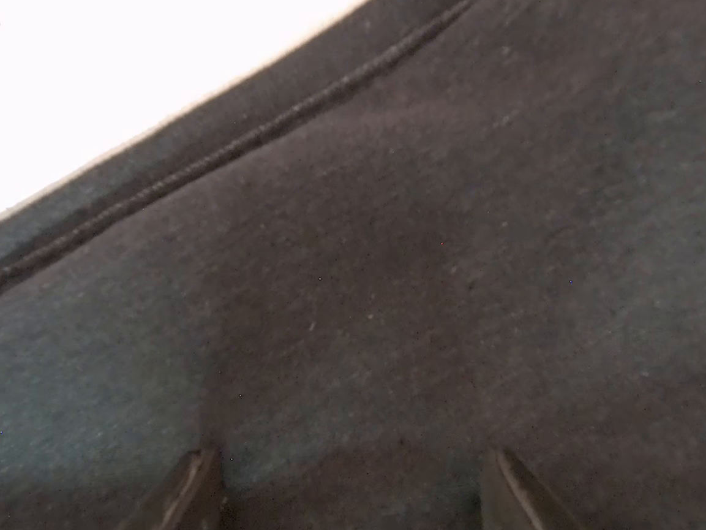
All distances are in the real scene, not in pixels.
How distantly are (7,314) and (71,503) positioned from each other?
0.145ft

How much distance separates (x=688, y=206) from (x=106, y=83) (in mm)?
139

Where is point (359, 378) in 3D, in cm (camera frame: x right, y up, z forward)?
(0.1, -2.3, 9.2)

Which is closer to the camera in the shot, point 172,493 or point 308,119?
point 172,493

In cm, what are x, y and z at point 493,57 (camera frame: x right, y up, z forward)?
(3.3, 4.6, 9.3)

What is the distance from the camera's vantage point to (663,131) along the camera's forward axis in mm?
88

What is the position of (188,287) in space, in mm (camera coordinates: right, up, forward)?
(-38, -5, 98)

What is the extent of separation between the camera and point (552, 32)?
0.300 feet

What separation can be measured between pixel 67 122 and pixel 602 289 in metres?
0.134

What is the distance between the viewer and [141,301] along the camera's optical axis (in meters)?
0.099

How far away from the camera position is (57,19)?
0.101 metres

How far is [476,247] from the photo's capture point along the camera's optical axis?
9.3 centimetres

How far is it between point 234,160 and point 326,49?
34mm

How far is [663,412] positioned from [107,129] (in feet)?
0.469

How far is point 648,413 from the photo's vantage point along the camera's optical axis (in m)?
0.086

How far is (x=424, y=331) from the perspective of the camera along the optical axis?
92 millimetres

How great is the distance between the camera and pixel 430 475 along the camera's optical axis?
0.291 ft

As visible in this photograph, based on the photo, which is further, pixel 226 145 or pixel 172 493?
pixel 226 145

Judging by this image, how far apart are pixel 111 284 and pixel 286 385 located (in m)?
0.048

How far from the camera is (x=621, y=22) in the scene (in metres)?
0.089
